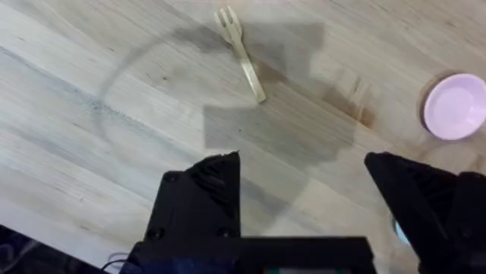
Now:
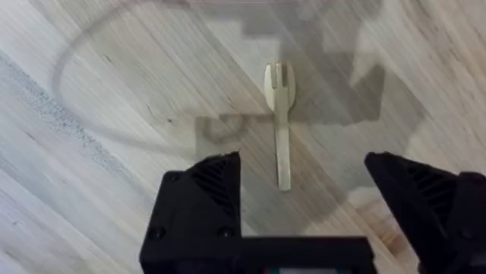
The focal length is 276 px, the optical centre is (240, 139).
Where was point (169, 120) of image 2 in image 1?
[164, 78]
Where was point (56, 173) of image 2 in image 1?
[100, 147]
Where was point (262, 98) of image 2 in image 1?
[220, 38]
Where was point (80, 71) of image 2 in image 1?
[95, 64]
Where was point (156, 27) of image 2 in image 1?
[134, 15]
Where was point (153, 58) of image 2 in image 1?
[139, 38]
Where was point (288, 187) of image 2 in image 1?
[264, 97]
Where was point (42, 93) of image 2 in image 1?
[75, 90]
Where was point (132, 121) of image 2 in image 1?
[139, 88]
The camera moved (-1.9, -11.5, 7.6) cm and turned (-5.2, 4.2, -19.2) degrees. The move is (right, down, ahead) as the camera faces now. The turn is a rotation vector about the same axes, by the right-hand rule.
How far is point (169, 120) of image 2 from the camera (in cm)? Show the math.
Match in image 1: (164, 78)
Lens distortion: small
Corrected for the turn = (164, 78) rotated by (5.2, -4.2, 19.2) degrees = (170, 24)
Parallax in y = 24 - 120 = -96 px
Pixels from centre = 24 - 139 = -115 px
Depth = (focal length × move down - pixels from centre × move ahead) / parallax = (276 × (-11.5) - (-115) × 7.6) / (-96) = (-3174 - (-874)) / (-96) = -2300 / (-96) = 24.0 cm
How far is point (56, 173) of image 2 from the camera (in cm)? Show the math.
Match in image 1: (100, 147)
Lens distortion: small
Corrected for the turn = (100, 147) rotated by (5.2, -4.2, 19.2) degrees = (82, 70)
Parallax in y = 70 - 173 = -103 px
Pixels from centre = 70 - 139 = -69 px
Depth = (focal length × move down - pixels from centre × move ahead) / parallax = (276 × (-11.5) - (-69) × 7.6) / (-103) = (-3174 - (-524.4)) / (-103) = -2649.6 / (-103) = 25.7 cm
